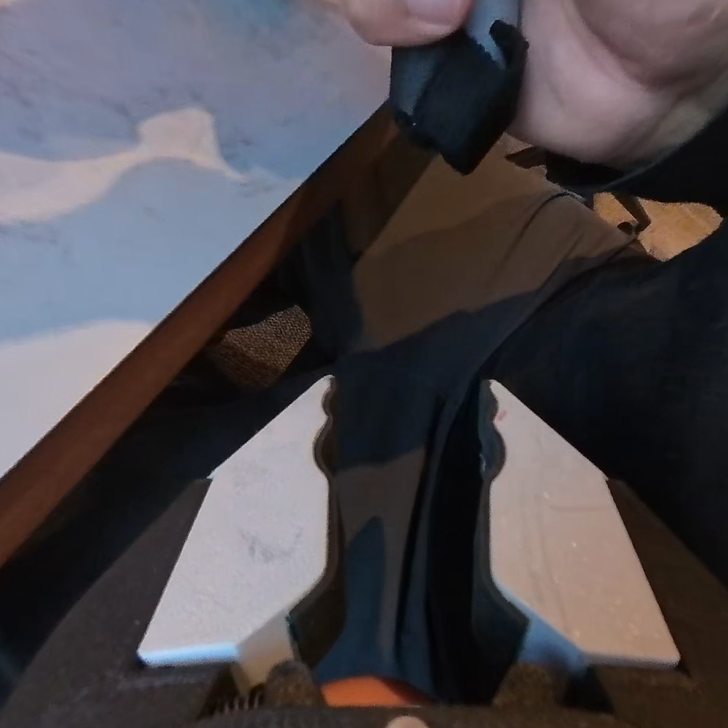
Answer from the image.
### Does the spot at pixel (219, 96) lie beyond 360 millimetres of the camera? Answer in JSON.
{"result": false}

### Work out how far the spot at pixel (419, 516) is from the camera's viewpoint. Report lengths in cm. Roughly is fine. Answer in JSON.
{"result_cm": 21}

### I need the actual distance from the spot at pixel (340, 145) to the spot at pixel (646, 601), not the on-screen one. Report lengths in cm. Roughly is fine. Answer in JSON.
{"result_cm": 15}

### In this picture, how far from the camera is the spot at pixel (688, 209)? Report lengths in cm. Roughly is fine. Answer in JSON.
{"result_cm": 162}

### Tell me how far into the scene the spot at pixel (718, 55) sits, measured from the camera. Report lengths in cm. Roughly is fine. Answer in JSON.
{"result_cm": 12}

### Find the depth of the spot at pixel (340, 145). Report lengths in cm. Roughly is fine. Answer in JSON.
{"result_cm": 16}

